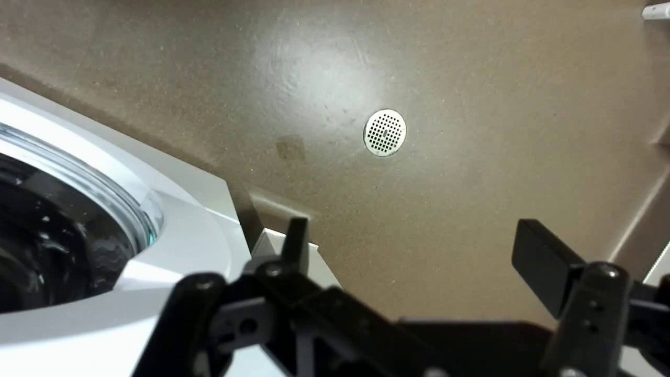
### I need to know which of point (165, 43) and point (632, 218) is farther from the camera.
point (632, 218)

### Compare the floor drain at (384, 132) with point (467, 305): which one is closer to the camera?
floor drain at (384, 132)

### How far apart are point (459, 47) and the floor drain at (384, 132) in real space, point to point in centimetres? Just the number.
32.9

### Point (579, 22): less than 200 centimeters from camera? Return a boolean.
True

